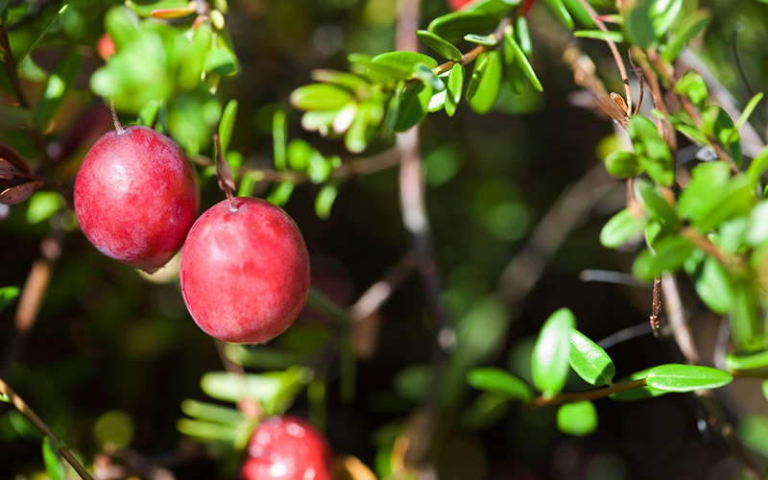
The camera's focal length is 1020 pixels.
**Would the pink cranberry at pixel x=244, y=271 make it through a 1 in-wide passage?**
Yep

